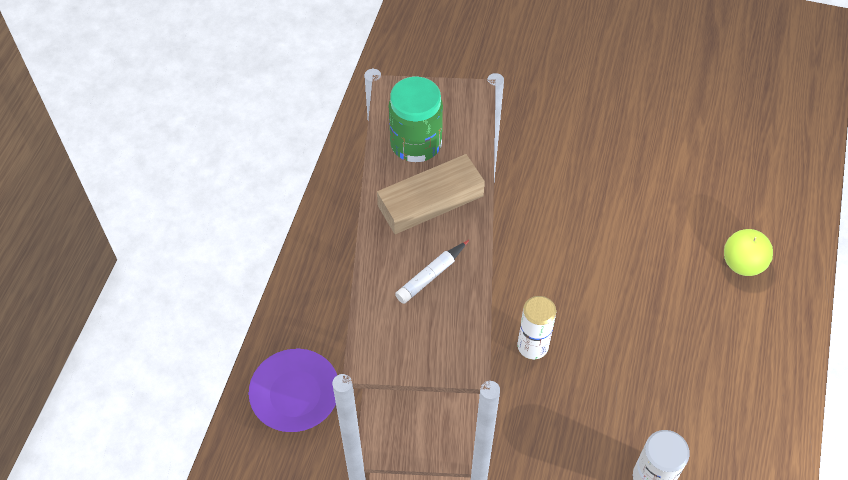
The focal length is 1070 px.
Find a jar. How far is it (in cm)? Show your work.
Position in the image: (415, 119)
Edges: (416, 77), (416, 161)
Size in pixels = 161 - 77 = 84 px
Physical size ≈ 10.6 cm
Depth = focal length * physical size / size in pixels = 1070 * 10.6 / 84 = 135.0 cm
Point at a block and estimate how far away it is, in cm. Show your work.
Position in the image: (430, 193)
Edges: (383, 213), (478, 173)
Size in pixels = sqrt((478 - 383)^2 + (213 - 173)^2) = 103 px
Physical size ≈ 12.7 cm
Depth = focal length * physical size / size in pixels = 1070 * 12.7 / 103 = 131.9 cm
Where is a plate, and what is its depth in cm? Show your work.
Position in the image: (293, 390)
Edges: (293, 349), (293, 431)
Size in pixels = 431 - 349 = 82 px
Physical size ≈ 14.3 cm
Depth = focal length * physical size / size in pixels = 1070 * 14.3 / 82 = 186.6 cm
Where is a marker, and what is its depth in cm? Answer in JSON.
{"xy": [429, 273], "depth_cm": 123.9}
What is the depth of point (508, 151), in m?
2.044
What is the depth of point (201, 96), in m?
3.224
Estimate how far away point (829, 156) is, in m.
2.037
